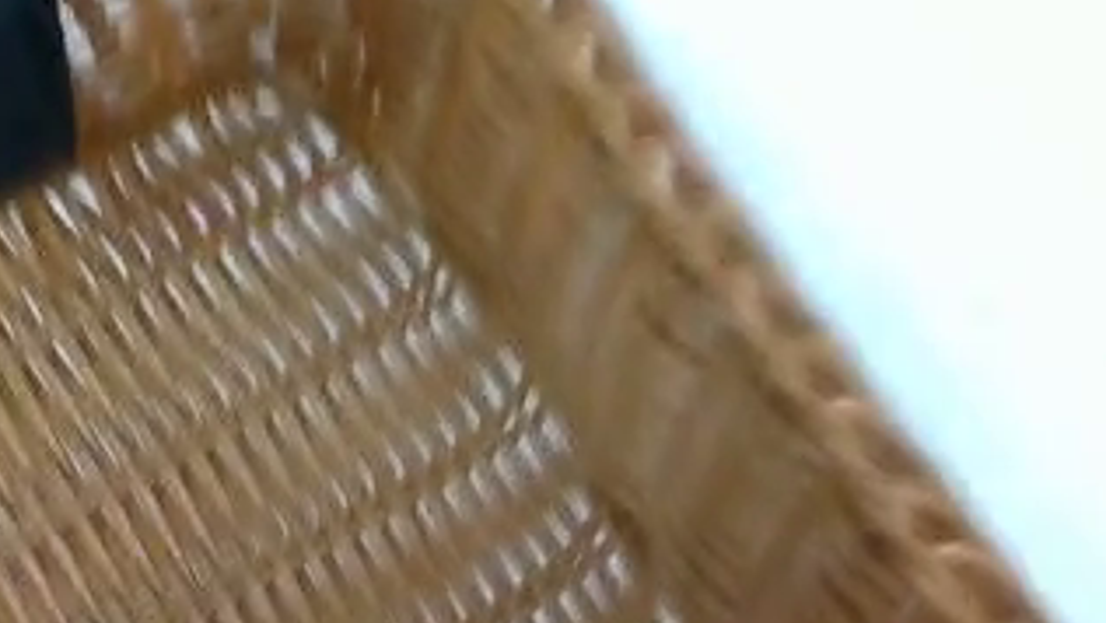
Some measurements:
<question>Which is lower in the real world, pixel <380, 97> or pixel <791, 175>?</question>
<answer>pixel <791, 175></answer>
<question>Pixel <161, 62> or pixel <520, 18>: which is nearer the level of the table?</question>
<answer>pixel <161, 62></answer>
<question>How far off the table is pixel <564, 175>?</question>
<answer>about 0.080 m</answer>
